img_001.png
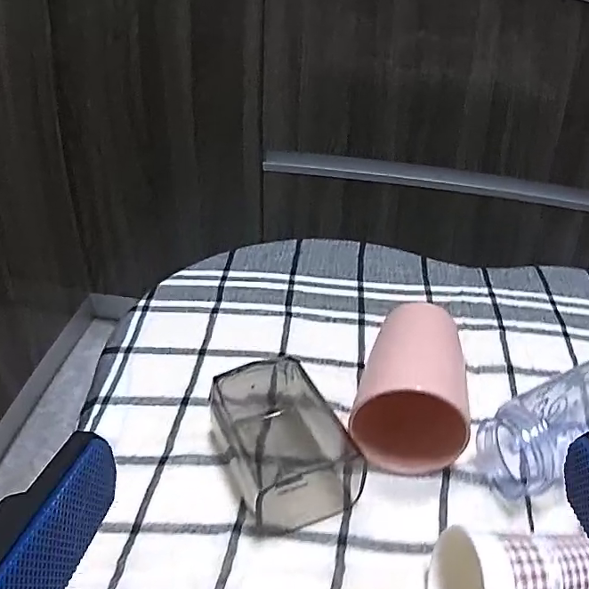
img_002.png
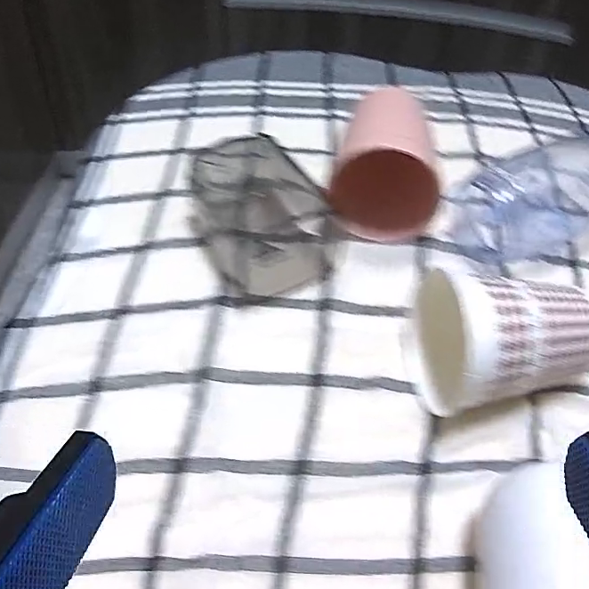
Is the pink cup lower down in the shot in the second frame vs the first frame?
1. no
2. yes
1.
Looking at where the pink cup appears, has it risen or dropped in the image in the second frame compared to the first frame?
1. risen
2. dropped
1.
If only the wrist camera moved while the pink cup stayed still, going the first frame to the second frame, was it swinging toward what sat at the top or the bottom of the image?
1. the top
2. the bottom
2.
